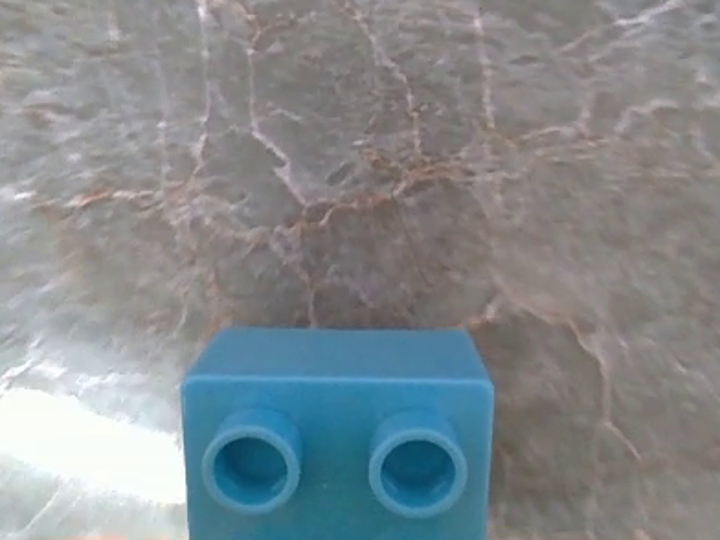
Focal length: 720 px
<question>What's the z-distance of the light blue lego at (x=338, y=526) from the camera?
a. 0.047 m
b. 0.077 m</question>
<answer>b</answer>
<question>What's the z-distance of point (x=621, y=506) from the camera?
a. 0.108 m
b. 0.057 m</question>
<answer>a</answer>
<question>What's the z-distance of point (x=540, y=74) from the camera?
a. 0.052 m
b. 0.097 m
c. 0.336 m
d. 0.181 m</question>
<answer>b</answer>
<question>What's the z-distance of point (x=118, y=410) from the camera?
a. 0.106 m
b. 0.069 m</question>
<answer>a</answer>
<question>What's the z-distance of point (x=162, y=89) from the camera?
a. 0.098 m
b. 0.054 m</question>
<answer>a</answer>
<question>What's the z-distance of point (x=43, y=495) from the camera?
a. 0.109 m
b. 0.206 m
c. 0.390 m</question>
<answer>a</answer>
